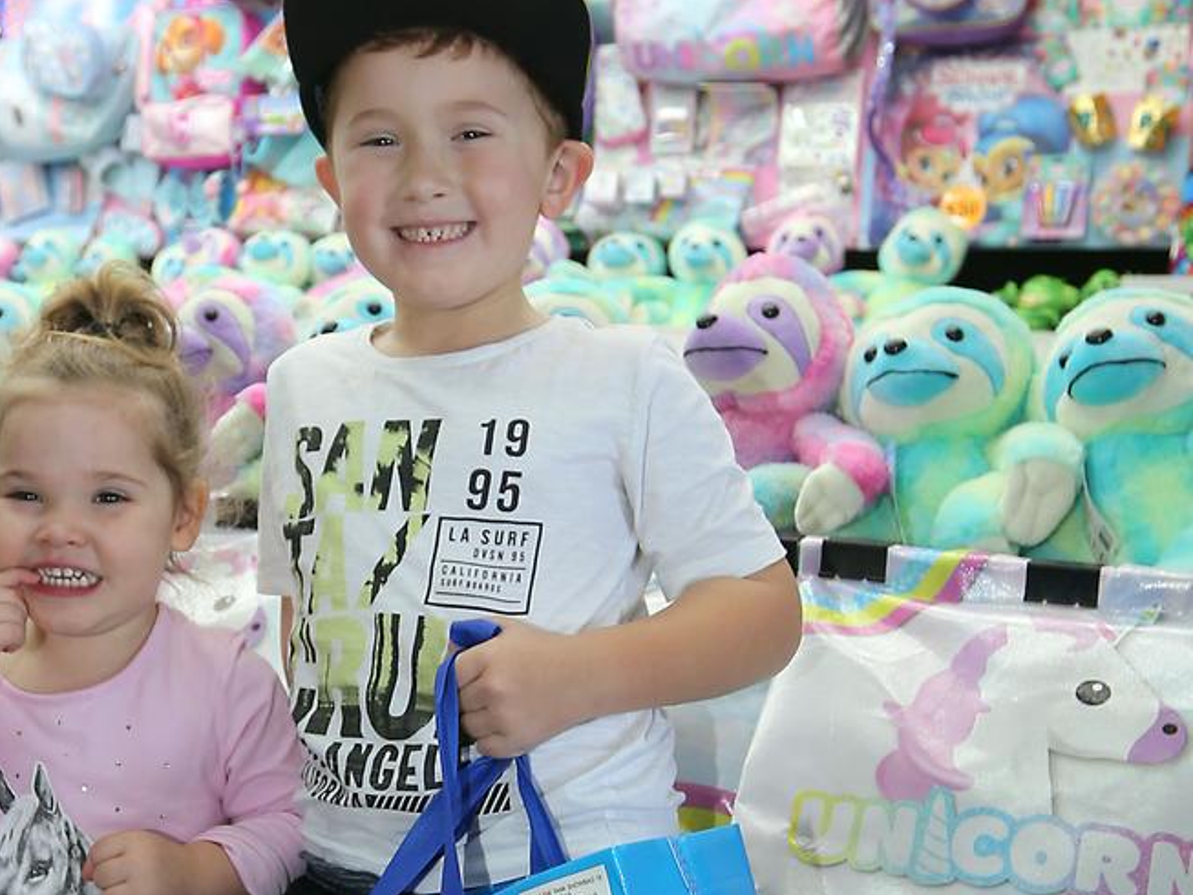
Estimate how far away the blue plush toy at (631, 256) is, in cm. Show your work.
Edge pixels: (586, 257), (666, 257)
True size ≈ 14.9 cm
Size in pixels = 666 − 586 = 80 px
Focal length ≈ 1380 px
Depth = focal length × true size / size in pixels = 1380 × 14.9 / 80 = 257.0 cm
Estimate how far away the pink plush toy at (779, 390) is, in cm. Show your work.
Edge pixels: (790, 256), (790, 496)
True size ≈ 30.8 cm
Size in pixels = 496 − 256 = 240 px
Depth = focal length × true size / size in pixels = 1380 × 30.8 / 240 = 177.1 cm
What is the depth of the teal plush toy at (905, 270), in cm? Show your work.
Edge pixels: (839, 299), (966, 229)
True size ≈ 24.3 cm
Size in pixels = √((966 − 839)² + (299 − 229)²) = 145 px
Depth = focal length × true size / size in pixels = 1380 × 24.3 / 145 = 231.3 cm
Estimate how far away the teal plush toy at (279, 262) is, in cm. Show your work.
Edge pixels: (238, 262), (310, 261)
True size ≈ 14.8 cm
Size in pixels = √((310 − 238)² + (262 − 261)²) = 72 px
Depth = focal length × true size / size in pixels = 1380 × 14.8 / 72 = 283.7 cm
